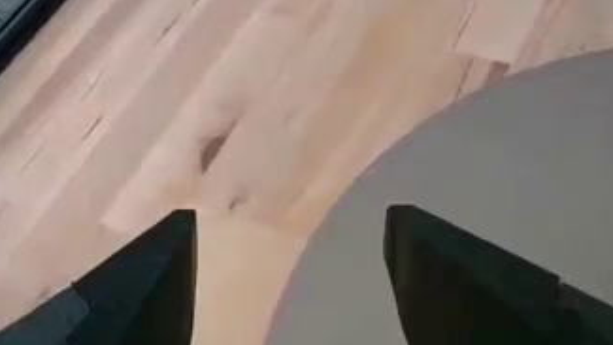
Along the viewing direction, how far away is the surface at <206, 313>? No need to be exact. about 0.31 metres
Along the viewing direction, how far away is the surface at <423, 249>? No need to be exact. about 0.09 metres
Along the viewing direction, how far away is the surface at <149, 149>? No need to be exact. about 0.38 metres
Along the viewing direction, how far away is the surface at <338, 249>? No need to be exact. about 0.31 metres
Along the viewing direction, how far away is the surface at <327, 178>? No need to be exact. about 0.33 metres
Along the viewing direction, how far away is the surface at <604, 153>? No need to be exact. about 0.30 metres
